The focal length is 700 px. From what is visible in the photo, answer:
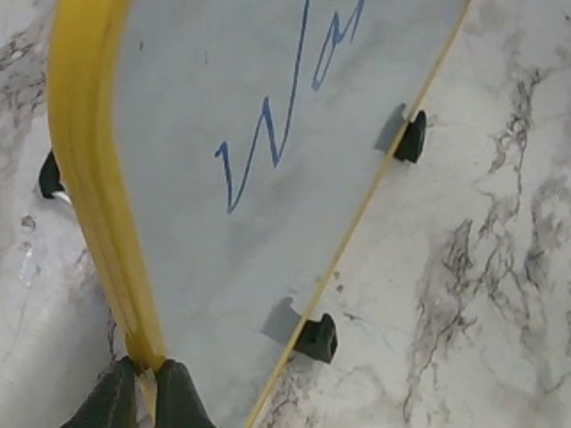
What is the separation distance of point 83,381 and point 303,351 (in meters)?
0.112

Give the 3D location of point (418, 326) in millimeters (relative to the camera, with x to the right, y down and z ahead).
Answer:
(74, 64, 401)

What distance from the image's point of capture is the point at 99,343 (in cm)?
32.0

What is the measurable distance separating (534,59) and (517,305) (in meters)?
0.188

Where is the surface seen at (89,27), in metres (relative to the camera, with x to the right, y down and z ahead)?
(-0.023, -0.021, 0.080)

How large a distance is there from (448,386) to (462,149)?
0.155 meters

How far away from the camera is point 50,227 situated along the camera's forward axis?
331mm

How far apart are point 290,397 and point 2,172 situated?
184 millimetres

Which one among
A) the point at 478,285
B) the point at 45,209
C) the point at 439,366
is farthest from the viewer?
the point at 478,285

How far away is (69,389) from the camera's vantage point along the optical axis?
0.306 meters

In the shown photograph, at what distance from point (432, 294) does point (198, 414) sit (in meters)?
0.322

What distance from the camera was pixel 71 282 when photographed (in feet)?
1.068

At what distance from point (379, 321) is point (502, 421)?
0.302ft

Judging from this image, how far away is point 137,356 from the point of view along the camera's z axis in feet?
0.446

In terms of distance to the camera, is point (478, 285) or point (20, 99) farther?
point (478, 285)

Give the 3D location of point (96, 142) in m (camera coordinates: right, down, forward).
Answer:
(-0.024, -0.009, 0.088)

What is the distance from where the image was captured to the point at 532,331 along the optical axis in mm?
434

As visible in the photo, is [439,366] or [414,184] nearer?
[439,366]

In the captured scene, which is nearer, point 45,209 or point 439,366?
point 45,209

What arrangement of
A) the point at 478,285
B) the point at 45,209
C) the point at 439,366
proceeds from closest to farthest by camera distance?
the point at 45,209
the point at 439,366
the point at 478,285

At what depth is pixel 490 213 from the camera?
456 mm

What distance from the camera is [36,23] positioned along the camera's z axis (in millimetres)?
371

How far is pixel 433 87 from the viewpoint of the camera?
476 millimetres
